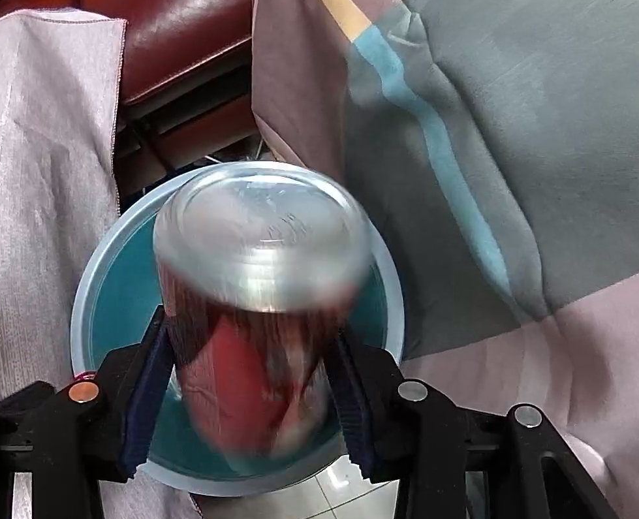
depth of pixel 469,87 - 12 cm
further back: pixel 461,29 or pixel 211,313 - pixel 461,29
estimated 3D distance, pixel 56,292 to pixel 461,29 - 29 cm
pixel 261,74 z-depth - 32 cm
